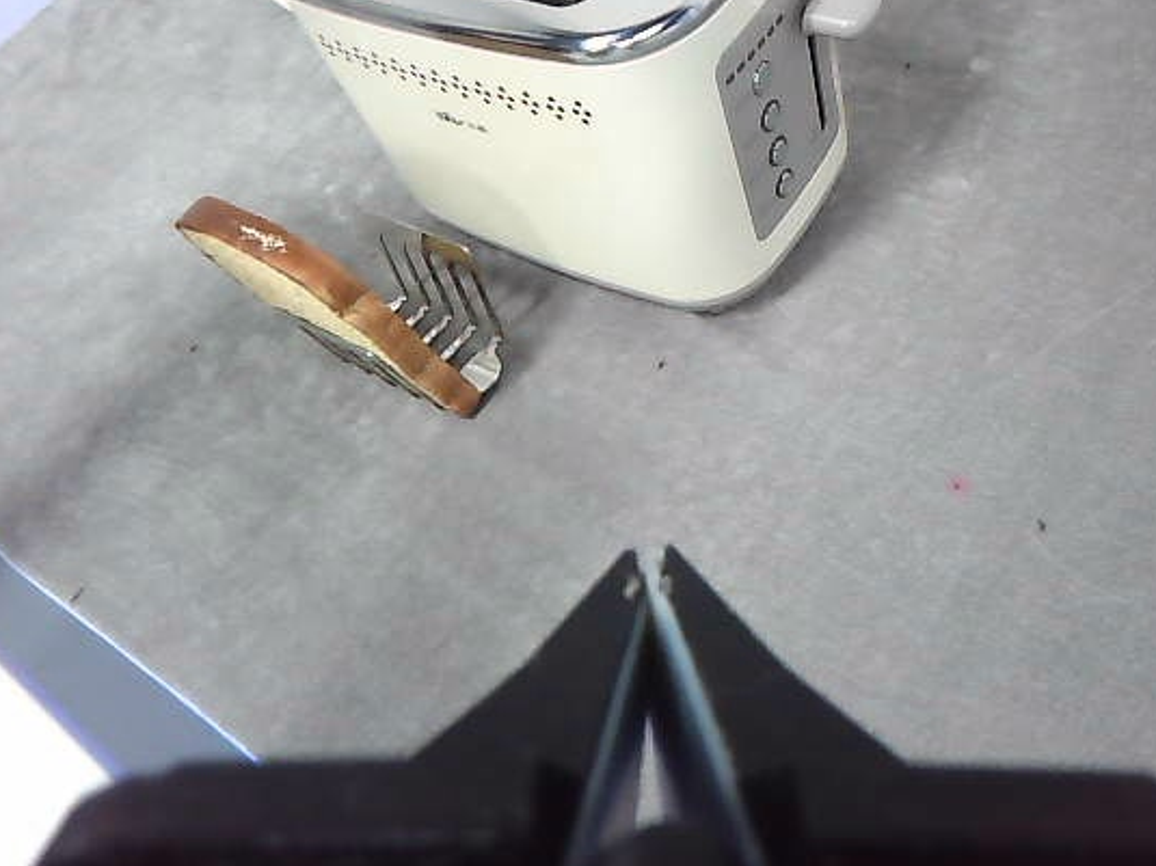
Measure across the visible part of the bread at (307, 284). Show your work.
Real size ≈ 14.8 cm
Edge pixels: (186, 211), (468, 380)
Apparent size = √((468 - 186)² + (380 - 211)²) = 329 px
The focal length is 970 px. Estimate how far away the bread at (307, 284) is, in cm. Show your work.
Depth = focal length × real size / apparent size = 970 × 14.8 / 329 = 43.6 cm
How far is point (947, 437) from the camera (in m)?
0.434
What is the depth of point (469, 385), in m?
0.503
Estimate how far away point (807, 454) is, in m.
0.448
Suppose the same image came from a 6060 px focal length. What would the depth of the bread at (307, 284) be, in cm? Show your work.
Depth = focal length × real size / apparent size = 6060 × 14.8 / 329 = 272.6 cm
